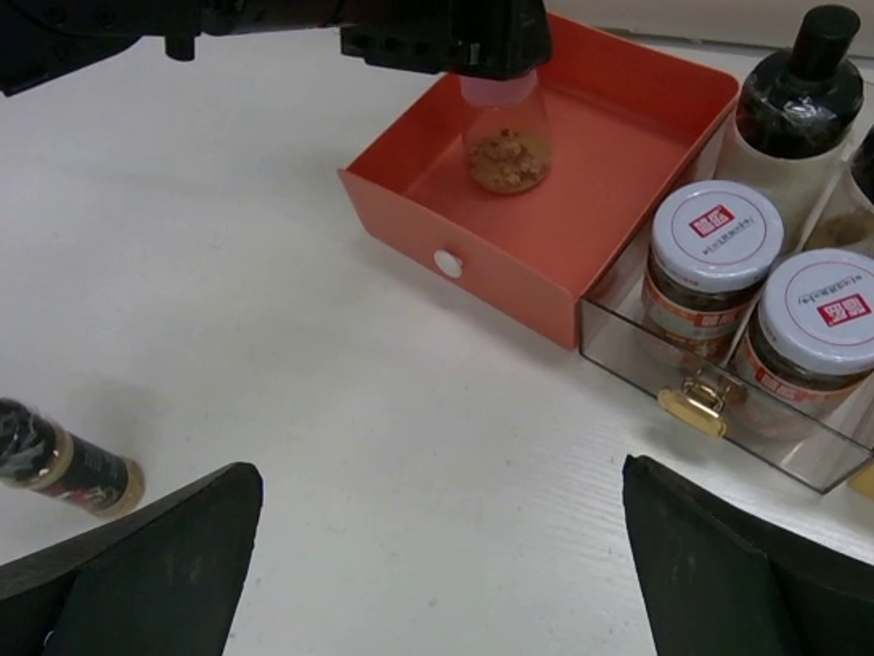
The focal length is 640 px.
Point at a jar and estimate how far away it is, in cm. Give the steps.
Pixel: (829, 320)
Edges: (762, 293), (855, 386)
Apparent size = √((855 - 762)² + (386 - 293)²) = 132 px
True size ≈ 6.0 cm
Depth = focal length × true size / apparent size = 640 × 6.0 / 132 = 29.1 cm
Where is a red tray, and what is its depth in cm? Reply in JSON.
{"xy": [637, 111], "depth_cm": 46.6}
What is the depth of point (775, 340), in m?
0.288
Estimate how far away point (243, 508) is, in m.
0.138
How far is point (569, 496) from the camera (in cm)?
36.3
